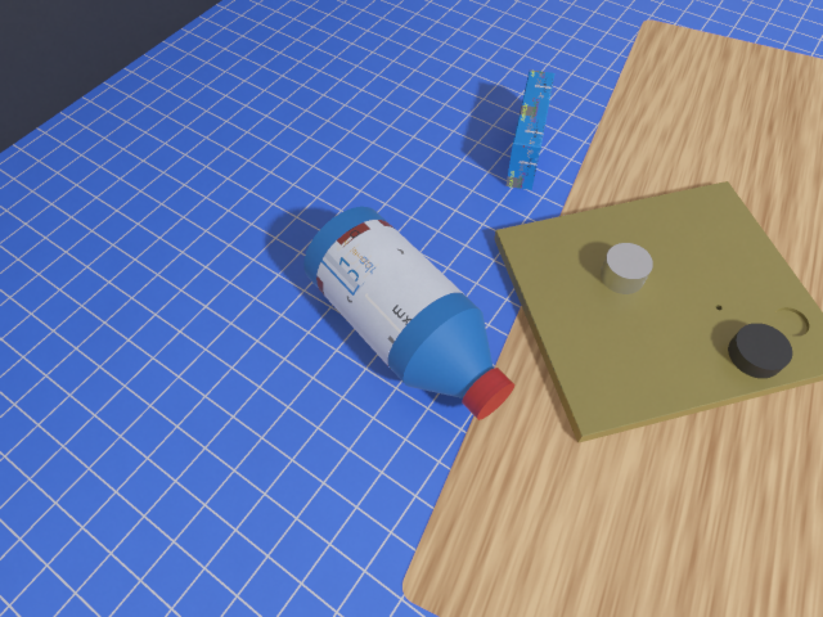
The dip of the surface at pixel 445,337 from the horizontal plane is 35 degrees.
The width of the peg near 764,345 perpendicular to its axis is 3.3cm.
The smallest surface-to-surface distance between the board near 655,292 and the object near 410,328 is 3.8cm.
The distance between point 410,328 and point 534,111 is 22.3cm.
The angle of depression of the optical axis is 58 degrees.
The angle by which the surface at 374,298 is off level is 36 degrees.
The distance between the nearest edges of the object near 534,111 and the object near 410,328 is 11.5cm.
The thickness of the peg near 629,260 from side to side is 3.0cm.
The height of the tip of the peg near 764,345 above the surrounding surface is 1.2cm.
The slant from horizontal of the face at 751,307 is 0 degrees.
